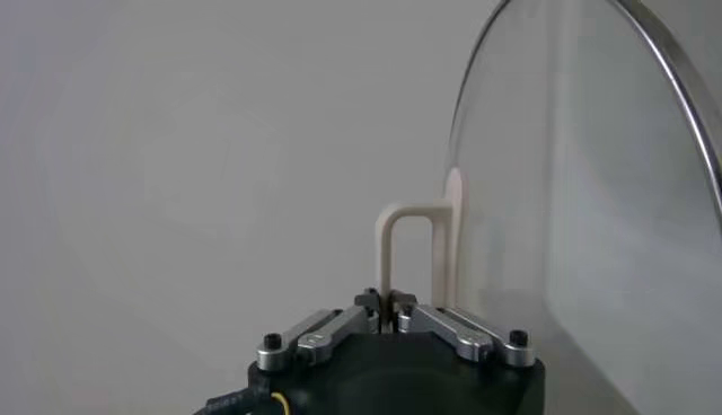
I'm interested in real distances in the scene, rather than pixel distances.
The direct distance between the spot at [11, 160] and the spot at [392, 170] works out to 53.9 cm.
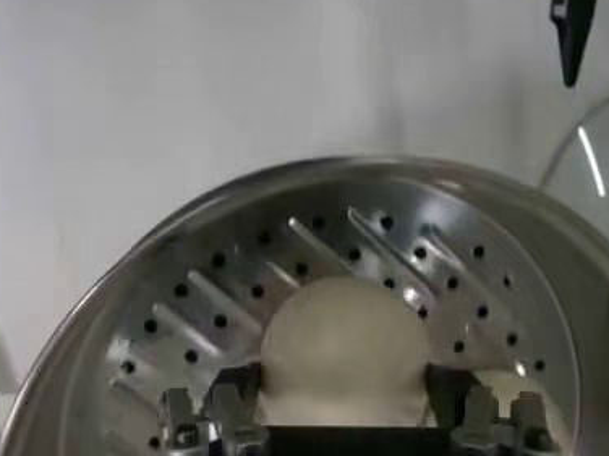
The direct distance between the spot at [31, 455] and the spot at [499, 269] works out to 23.8 cm.
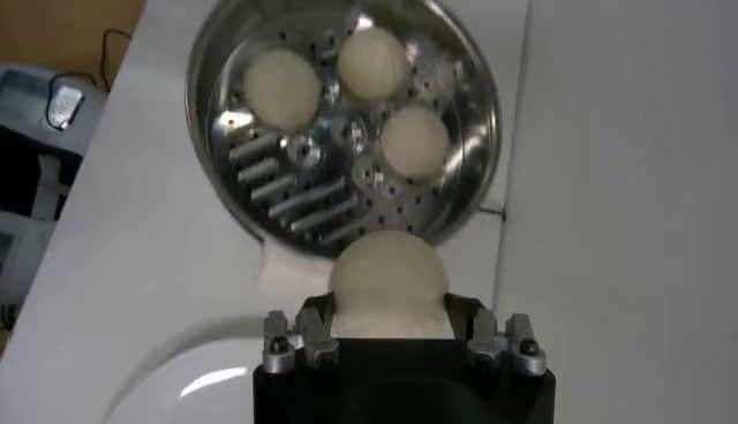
The direct distance between the spot at [228, 351] and the spot at [399, 267] works out to 33.1 cm.
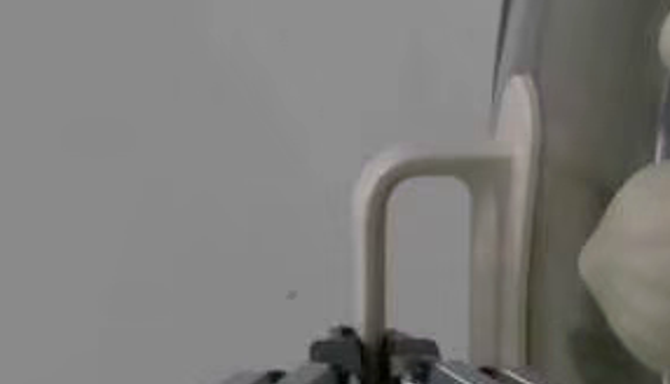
The direct distance between the spot at [322, 12] and the spot at [188, 333] works out to 22.3 cm.
